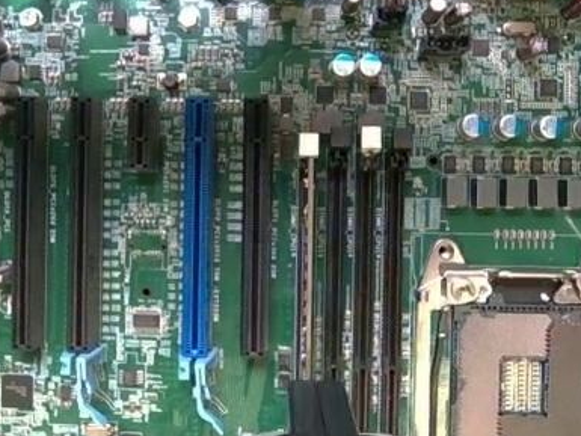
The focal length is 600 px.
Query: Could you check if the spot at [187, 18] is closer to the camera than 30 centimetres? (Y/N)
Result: Y.
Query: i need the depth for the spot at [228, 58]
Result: Roughly 21.2 centimetres from the viewpoint.
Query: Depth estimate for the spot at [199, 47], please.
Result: Close to 21.2 centimetres.
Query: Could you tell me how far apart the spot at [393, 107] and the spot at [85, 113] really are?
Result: Straight line: 11.0 centimetres.
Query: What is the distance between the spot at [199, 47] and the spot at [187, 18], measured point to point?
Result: That's roughly 1.1 centimetres.
